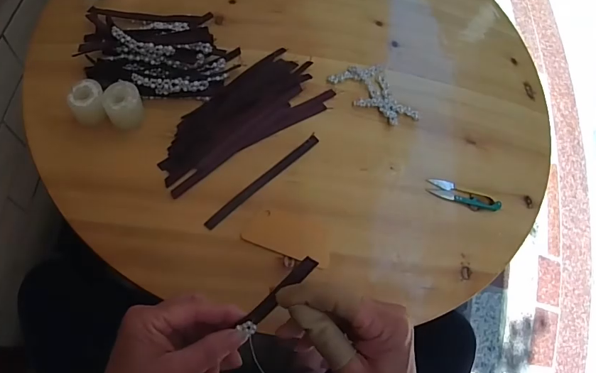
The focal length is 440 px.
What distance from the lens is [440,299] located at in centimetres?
46.3

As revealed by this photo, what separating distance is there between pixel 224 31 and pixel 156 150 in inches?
7.53

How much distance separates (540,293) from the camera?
3.517ft

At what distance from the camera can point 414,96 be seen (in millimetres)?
559

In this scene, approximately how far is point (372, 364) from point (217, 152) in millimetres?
297

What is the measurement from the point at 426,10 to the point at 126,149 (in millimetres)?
495

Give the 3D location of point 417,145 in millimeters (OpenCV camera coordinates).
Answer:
(149, -54, 531)

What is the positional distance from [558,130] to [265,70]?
1246 millimetres

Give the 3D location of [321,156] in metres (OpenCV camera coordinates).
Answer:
(0.027, -0.034, 0.496)

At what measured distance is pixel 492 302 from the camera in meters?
1.026

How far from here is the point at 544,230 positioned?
45.26 inches

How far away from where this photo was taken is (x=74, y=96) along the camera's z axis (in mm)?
427

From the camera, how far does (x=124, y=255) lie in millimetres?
419

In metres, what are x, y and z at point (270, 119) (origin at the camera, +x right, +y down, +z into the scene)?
(-0.030, -0.078, 0.499)

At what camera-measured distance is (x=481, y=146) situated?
1.818 ft

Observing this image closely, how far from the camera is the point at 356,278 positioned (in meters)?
0.450
